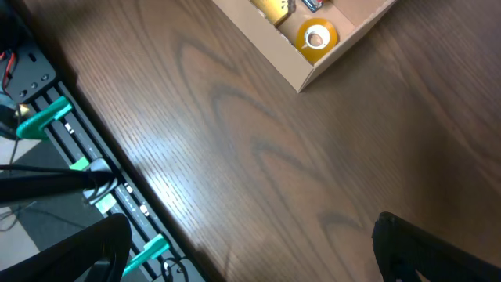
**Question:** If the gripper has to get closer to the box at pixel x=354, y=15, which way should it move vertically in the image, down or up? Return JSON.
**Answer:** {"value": "up"}

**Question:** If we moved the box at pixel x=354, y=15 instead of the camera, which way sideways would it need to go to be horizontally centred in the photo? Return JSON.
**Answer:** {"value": "left"}

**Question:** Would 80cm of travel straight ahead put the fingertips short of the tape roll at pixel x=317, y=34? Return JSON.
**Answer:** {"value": false}

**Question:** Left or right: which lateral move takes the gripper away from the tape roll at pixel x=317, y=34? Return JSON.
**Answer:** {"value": "left"}

